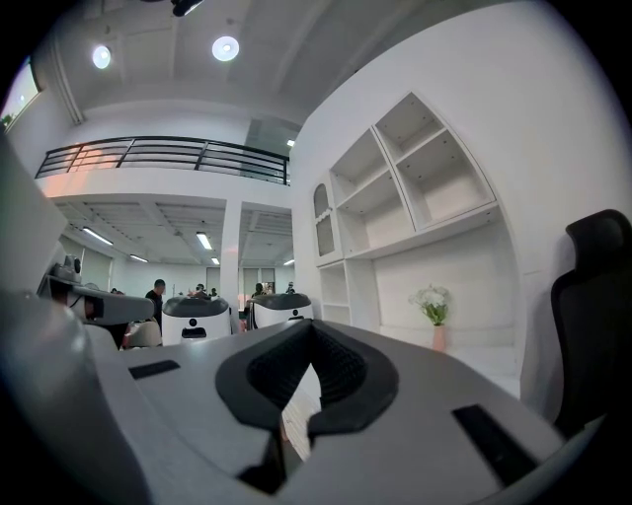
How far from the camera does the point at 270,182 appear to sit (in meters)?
2.324

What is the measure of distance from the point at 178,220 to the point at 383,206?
3.717m

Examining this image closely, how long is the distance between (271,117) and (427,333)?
15.494 feet

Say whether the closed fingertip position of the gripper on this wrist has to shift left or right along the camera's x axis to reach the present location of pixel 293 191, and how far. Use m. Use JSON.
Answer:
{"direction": "left", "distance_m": 0.328}

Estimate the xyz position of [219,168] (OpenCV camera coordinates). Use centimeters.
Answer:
(-169.6, -144.0, 223.1)

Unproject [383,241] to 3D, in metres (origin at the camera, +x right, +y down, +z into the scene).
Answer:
(0.427, -0.043, 0.869)

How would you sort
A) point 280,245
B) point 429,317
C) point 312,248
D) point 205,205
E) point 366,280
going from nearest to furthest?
1. point 429,317
2. point 366,280
3. point 312,248
4. point 205,205
5. point 280,245

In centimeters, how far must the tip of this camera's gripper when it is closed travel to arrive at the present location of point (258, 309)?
129.5

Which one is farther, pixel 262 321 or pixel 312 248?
pixel 312 248

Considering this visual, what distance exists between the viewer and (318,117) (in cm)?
174.3

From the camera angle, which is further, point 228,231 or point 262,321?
point 228,231

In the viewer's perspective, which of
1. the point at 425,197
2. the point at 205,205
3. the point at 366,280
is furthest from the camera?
the point at 205,205

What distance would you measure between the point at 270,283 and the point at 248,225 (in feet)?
9.307

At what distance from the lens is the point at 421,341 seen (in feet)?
1.897

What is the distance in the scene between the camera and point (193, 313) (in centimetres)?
81.3

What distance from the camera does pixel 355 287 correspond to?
2.610ft

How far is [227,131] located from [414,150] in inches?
159.25

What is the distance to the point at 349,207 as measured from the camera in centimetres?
89.8

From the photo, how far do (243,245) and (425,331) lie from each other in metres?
4.432

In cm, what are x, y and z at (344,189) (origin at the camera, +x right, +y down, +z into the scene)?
(20.8, -40.8, 99.1)

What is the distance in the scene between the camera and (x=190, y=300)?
0.852m

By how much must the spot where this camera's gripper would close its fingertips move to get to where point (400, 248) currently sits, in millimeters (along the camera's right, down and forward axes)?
(421, -54, 553)

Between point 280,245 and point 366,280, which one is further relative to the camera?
point 280,245

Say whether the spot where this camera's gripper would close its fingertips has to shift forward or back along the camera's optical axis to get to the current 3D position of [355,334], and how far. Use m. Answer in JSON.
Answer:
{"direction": "back", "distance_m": 0.023}

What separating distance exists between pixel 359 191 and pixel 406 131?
471mm

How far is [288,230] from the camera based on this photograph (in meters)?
3.517

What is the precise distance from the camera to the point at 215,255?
4.716 metres
